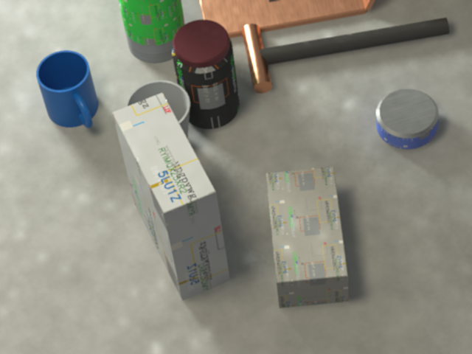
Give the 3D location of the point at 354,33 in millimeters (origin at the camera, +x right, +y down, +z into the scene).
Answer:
(171, -207, 2054)

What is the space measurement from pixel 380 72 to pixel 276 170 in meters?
0.222

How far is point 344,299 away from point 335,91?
1.127 feet

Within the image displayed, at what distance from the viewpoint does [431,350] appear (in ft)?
5.846

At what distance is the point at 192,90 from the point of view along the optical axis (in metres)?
1.933

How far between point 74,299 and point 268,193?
288 millimetres

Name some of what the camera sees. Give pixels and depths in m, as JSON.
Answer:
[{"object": "box", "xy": [307, 237], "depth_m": 1.813}, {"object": "can", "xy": [407, 119], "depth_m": 1.946}]

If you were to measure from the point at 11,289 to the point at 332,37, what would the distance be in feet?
1.913

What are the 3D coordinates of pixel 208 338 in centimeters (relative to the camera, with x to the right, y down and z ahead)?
(-3.5, 20.6, 181.6)

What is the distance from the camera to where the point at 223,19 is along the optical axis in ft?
6.905

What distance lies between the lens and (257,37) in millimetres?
2063

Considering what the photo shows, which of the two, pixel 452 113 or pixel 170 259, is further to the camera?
pixel 452 113

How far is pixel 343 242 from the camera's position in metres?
1.806

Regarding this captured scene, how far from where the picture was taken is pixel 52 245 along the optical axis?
1.915 meters

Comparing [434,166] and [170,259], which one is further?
[434,166]

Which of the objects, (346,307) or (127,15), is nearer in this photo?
(346,307)

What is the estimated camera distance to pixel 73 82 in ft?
6.752

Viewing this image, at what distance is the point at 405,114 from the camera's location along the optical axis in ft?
6.399
